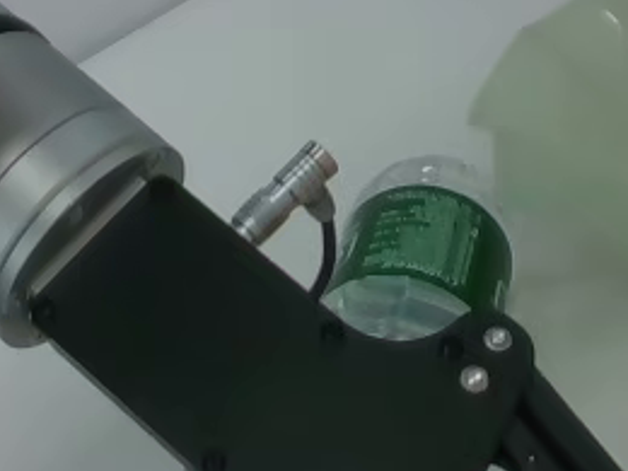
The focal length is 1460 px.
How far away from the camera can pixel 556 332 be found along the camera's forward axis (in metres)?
0.487

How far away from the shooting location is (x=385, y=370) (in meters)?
0.286

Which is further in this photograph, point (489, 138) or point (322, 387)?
point (489, 138)

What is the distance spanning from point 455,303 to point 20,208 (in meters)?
0.177

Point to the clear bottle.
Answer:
[416,235]

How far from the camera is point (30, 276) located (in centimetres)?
30.0

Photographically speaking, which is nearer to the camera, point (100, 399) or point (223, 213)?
point (100, 399)

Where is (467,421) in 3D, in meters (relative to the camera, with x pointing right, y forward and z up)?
(0.030, 0.282, -0.036)

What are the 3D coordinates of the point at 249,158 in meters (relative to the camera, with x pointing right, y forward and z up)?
(-0.031, 0.712, 0.038)

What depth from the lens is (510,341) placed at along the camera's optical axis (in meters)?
0.286

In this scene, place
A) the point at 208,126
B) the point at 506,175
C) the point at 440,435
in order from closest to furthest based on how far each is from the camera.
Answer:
the point at 440,435, the point at 506,175, the point at 208,126

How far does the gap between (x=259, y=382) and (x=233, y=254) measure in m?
0.027

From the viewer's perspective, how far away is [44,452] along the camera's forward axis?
545 millimetres

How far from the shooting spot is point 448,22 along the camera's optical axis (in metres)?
0.764

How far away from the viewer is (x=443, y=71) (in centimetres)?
71.4

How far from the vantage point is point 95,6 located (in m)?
0.949

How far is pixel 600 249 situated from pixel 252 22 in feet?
1.349

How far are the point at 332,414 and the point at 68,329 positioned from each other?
0.058 m
